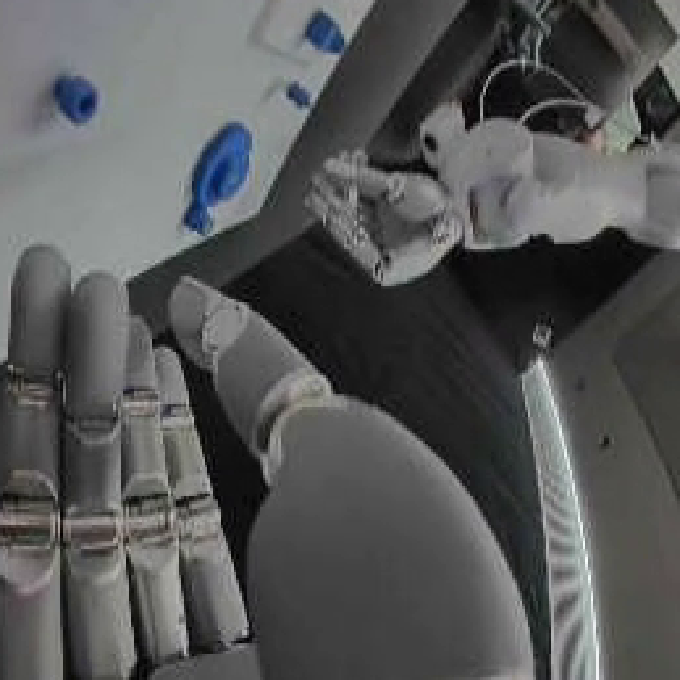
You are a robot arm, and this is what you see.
From the camera, how far is point (287,258)?
[A] 70 cm [B] 140 cm [C] 98 cm
B

Which sits in front relative to the camera, point (379,297) or point (526,476)?
[A] point (526,476) [B] point (379,297)
B

Give an estimate of the distance between point (287,258) and point (282,313).
[A] 44 cm [B] 69 cm [C] 108 cm [D] 28 cm
D

Measure how far point (27,98) and point (332,106) are from each other.
[A] 83 cm [B] 41 cm
B

Depth-wise, point (27,98) or point (282,313): which comes first?
[A] point (282,313) [B] point (27,98)
B

In this picture, how far from the camera is point (30,137)?
[A] 17 cm [B] 10 cm
B

